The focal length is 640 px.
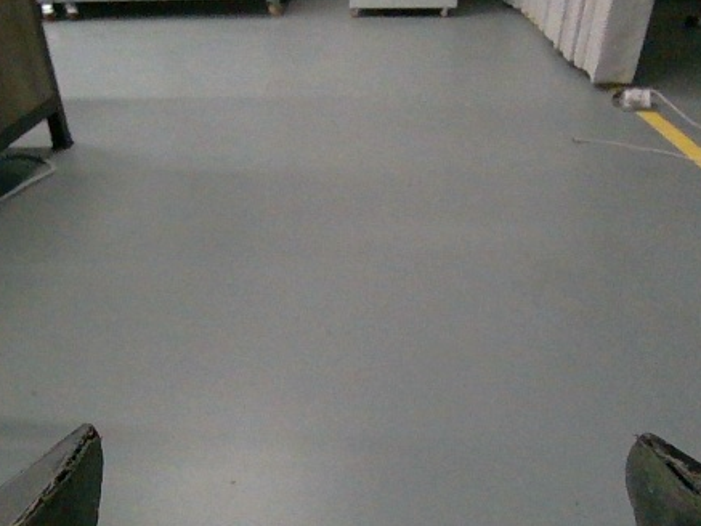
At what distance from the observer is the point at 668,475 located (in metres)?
0.090

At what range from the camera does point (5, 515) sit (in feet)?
0.234

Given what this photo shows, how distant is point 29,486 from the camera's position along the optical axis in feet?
0.252

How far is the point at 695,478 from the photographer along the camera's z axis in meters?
0.086

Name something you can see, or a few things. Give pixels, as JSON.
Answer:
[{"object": "loose cable", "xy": [636, 97]}]

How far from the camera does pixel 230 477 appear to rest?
0.739 meters

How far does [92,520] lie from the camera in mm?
90
